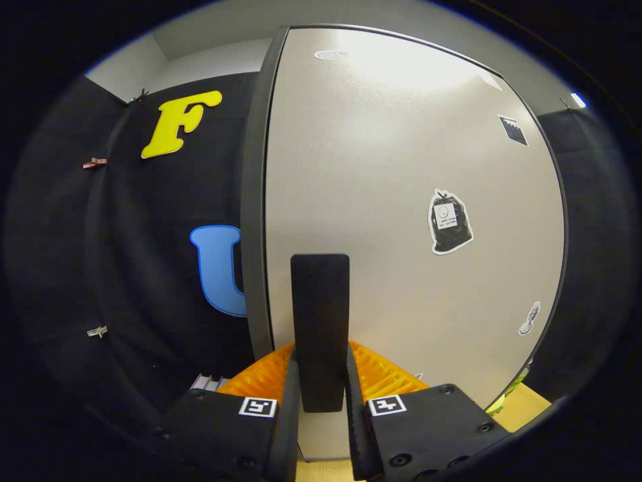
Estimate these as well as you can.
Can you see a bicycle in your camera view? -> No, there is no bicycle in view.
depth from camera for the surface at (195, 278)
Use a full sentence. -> From where the picture was taken, the surface at (195, 278) is about 0.565 m away.
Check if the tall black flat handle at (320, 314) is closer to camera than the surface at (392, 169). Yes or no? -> Yes
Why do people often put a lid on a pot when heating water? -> A lid traps heat, so the water boils faster.
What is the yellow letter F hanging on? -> The black curtain-like backdrop
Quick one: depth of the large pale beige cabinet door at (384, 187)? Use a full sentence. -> The large pale beige cabinet door at (384, 187) sits 0.146 m from the camera.
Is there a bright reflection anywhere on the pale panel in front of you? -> Yes, light is glaring off the upper part of the panel.
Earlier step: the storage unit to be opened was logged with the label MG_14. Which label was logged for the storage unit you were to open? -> MG_14
